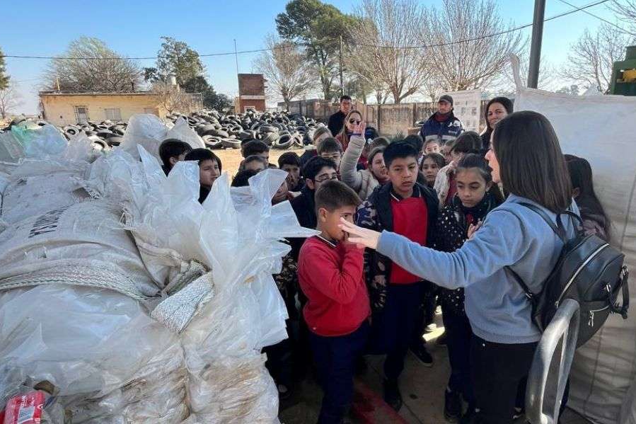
<question>is the light blue sweatshirt closer than 2.1 m to the camera
Return a boolean.</question>
<answer>true</answer>
<question>is the black backpack at (579,279) closer than 0.6 m to the camera
Return a boolean.</question>
<answer>false</answer>
<question>is the spot at (632,173) closer than 3 m to the camera
Return a boolean.</question>
<answer>true</answer>
<question>is the spot at (500,362) closer than 3 m to the camera
Return a boolean.</question>
<answer>true</answer>
<question>is the spot at (600,112) closer than 0.8 m to the camera
Return a boolean.</question>
<answer>false</answer>
